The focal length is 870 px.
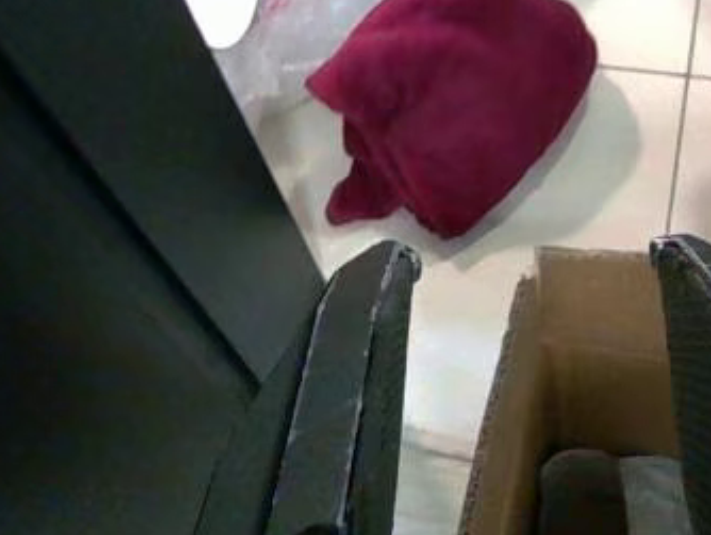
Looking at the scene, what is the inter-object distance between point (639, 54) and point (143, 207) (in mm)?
706

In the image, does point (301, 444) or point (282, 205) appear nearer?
point (301, 444)

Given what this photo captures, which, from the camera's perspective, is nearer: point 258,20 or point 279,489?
point 279,489

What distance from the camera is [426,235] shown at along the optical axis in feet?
3.20

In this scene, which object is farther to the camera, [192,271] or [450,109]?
[450,109]

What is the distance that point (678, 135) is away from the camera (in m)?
0.97

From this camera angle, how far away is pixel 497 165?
92.7 centimetres

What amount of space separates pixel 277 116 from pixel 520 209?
0.31 m

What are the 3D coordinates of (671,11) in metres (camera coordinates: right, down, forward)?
(0.408, -0.330, 1.060)

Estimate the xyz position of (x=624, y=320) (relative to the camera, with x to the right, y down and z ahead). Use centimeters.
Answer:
(14.9, 3.0, 47.3)

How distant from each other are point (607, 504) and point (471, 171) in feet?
1.31

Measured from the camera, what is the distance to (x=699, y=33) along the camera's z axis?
1.03 metres

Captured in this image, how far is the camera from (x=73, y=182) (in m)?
0.51

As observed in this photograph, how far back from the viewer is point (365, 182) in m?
0.99

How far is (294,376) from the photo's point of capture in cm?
8.4

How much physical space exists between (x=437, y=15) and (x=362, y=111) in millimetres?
128

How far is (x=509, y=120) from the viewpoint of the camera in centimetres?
91.3

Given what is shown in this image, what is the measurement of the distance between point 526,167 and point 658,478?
42.6 centimetres

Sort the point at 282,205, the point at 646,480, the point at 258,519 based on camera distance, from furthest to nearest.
1. the point at 282,205
2. the point at 646,480
3. the point at 258,519

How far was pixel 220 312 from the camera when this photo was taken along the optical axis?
712mm

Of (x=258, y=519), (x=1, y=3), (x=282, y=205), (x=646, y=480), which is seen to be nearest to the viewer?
(x=258, y=519)

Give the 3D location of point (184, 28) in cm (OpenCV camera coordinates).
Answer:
(-11.5, -16.3, 59.9)
